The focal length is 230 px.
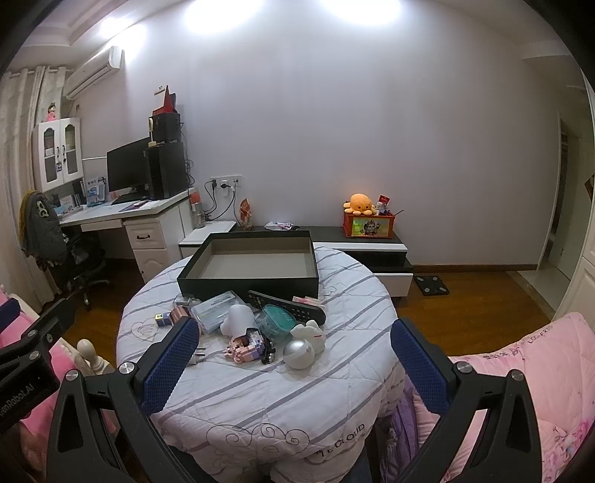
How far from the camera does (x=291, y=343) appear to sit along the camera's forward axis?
30.3cm

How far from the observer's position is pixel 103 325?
119.6 cm

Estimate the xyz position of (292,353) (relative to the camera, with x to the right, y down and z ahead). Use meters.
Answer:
(0.000, 0.132, 0.289)

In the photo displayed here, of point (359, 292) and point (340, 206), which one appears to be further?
point (340, 206)

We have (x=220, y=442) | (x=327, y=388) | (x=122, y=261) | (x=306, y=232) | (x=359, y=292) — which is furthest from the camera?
(x=122, y=261)

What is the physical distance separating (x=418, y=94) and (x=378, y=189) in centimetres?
83.9

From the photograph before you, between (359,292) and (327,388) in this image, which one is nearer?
(327,388)

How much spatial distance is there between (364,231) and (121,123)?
2.221m

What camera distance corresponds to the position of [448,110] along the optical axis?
47.02 inches

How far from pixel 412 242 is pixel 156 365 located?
6.331 ft

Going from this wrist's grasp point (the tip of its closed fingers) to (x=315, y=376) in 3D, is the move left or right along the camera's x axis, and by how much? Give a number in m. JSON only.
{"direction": "right", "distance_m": 0.030}

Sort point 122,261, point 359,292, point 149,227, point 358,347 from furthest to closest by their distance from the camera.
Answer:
1. point 122,261
2. point 149,227
3. point 359,292
4. point 358,347

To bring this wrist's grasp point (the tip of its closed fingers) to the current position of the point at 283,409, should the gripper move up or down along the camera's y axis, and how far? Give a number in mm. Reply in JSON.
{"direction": "down", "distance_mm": 155}

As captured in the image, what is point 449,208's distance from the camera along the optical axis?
1.539 m

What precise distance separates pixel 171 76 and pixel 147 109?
339 millimetres

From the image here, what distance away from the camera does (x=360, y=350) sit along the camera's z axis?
1.051 ft

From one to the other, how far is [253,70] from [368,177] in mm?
1138

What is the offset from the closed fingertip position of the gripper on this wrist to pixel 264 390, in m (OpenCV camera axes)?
(-0.039, 0.142, 0.134)

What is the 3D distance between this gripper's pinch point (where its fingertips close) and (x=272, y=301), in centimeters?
26.5

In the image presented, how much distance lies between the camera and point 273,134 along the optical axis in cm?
141.1

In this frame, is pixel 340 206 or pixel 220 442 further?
pixel 340 206

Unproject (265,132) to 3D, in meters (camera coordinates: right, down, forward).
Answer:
(-0.191, -0.838, 1.406)

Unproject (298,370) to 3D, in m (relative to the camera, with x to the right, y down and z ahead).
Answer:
(0.007, 0.163, 0.295)

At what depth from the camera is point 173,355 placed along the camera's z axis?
0.259 feet

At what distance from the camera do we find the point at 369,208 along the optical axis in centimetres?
140.5

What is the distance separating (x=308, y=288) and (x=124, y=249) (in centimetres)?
232.4

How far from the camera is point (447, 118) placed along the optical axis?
48.20 inches
